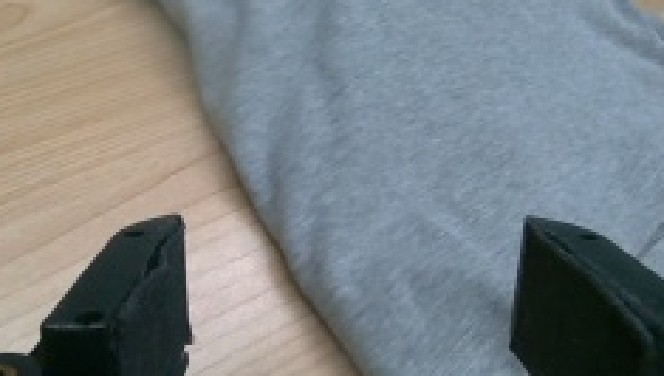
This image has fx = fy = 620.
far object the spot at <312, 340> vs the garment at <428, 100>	the garment at <428, 100>
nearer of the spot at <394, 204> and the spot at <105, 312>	the spot at <105, 312>
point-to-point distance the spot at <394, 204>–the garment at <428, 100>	50 mm
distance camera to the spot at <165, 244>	86 mm
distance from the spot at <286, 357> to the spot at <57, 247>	72 mm
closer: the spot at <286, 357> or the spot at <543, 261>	the spot at <543, 261>
